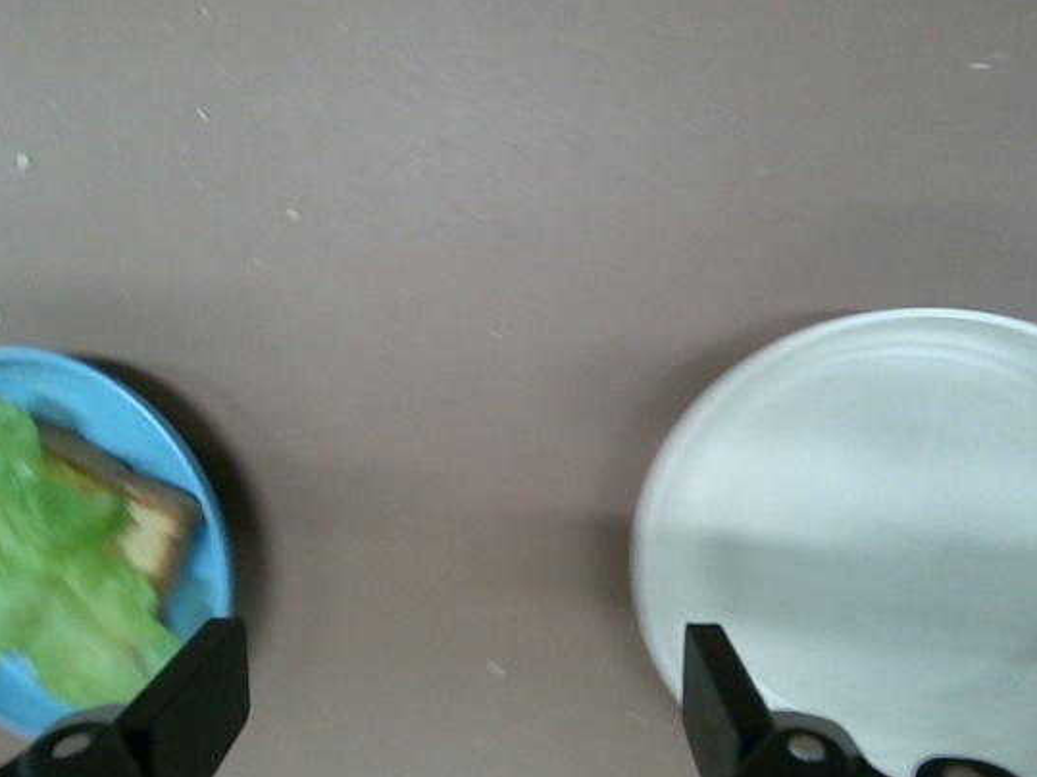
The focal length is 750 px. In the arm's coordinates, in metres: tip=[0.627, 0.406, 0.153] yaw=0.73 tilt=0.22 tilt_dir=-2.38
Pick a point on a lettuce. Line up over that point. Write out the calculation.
Lettuce: at (14, 533)
Spot straight below the gripper: (575, 464)
Offset right in the picture ≈ -0.252 m
Offset up in the picture ≈ -0.035 m
Picture right, in the arm's axes = (cos(yaw), sin(yaw)) = (cos(0.73), sin(0.73)) = (0.745, 0.667)
Picture up, in the arm's axes = (-sin(yaw), cos(yaw)) = (-0.667, 0.745)
Move = offset right * picture right + offset up * picture up = -0.252 * (0.745, 0.667) + (-0.035) * (-0.667, 0.745) = (-0.164, -0.194) m
New position = tip + move = (0.627, 0.406) + (-0.164, -0.194) = (0.463, 0.212) m
Length of the move = sqrt((-0.164)^2 + (-0.194)^2) = 0.254 m
Lined up already (within 0.02 m)? 0.254 >= 0.02, so no
